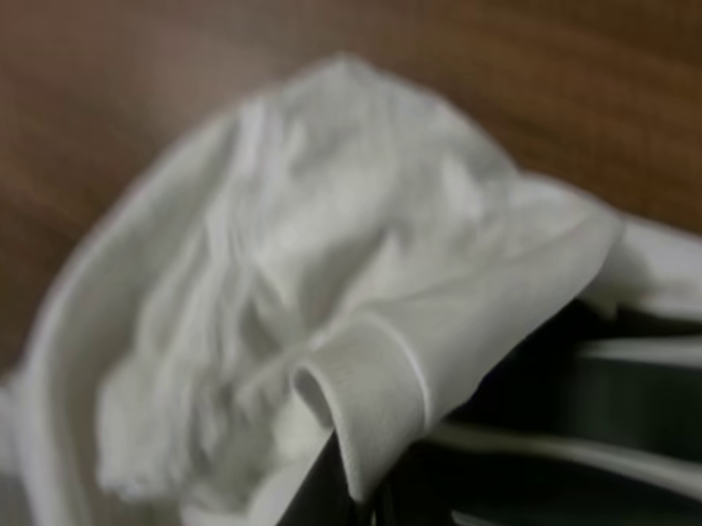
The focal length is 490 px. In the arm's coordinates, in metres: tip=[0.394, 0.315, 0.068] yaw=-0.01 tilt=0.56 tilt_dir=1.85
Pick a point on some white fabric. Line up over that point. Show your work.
White fabric: pixel (670, 271)
Going straight down, the gripper lands at: (414, 394)
Error right in the image ≈ 0.081 m
Error up in the image ≈ 0.041 m
Image right, in the arm's axes = (cos(yaw), sin(yaw)) = (cos(-0.01), sin(-0.01)) = (1.000, -0.010)
Image up, in the arm's axes = (-sin(yaw), cos(yaw)) = (0.010, 1.000)
Move = error right * image right + error up * image up = 0.081 * (1.000, -0.010) + 0.041 * (0.010, 1.000) = (0.081, 0.040) m
Goal = tip + move = (0.394, 0.315) + (0.081, 0.040) = (0.475, 0.355) m
Length of the move = sqrt(0.081^2 + 0.040^2) = 0.090 m
Lined up already (within 0.02 m)? 0.090 >= 0.02, so no
